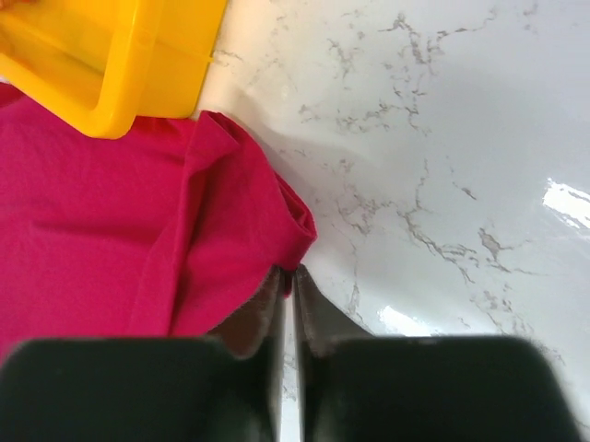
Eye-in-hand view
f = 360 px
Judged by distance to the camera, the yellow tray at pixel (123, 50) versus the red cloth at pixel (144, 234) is closer.
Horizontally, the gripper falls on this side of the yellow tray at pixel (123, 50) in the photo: right
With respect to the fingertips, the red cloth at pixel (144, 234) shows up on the left side of the frame.
